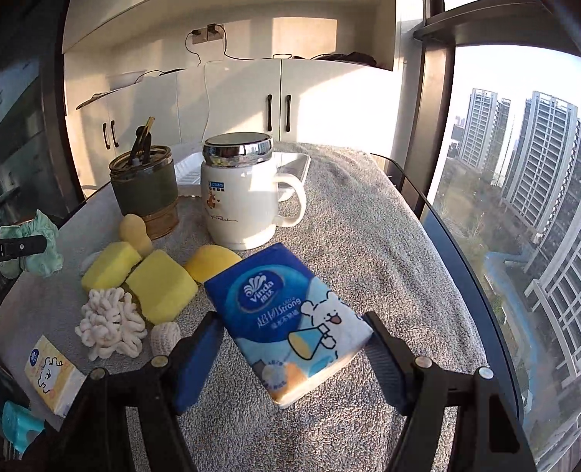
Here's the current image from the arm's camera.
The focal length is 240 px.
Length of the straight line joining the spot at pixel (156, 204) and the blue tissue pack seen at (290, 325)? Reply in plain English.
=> Measured in 3D, the distance from the spot at pixel (156, 204) to the blue tissue pack seen at (290, 325) is 24.0 centimeters.
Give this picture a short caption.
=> Robot gripper at a sunlit table by a window
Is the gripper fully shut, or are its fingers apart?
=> The gripper is open, with its fingers apart on either side of a packet.
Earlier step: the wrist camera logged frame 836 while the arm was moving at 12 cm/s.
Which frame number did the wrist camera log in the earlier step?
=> Frame 836
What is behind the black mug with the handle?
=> The mug with the handle is white, not black; white cabinets are behind it.
